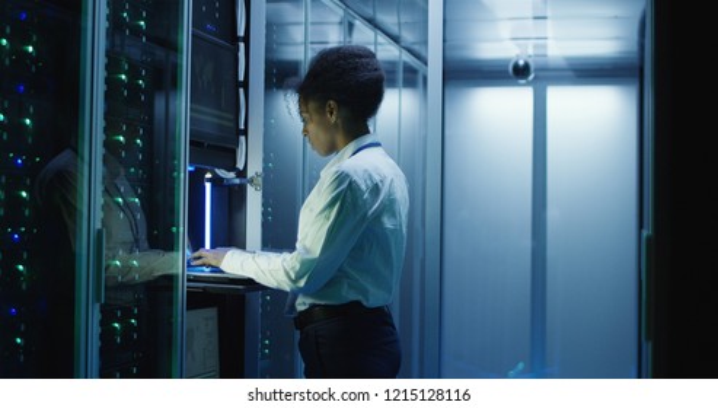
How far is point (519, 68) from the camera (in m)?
5.152
